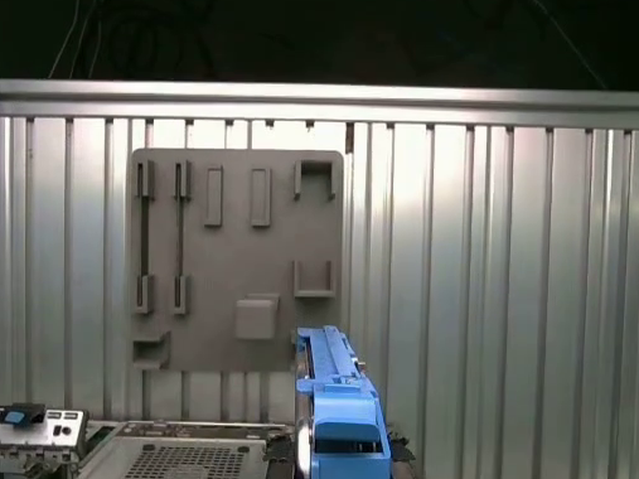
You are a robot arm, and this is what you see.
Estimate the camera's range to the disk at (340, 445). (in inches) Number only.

5.2

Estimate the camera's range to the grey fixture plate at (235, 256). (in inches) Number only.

19.1

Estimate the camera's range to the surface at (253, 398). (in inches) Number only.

19.3

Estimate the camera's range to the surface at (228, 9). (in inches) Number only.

52.4

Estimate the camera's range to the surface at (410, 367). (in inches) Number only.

19.7

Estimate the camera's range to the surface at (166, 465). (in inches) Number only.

14.8

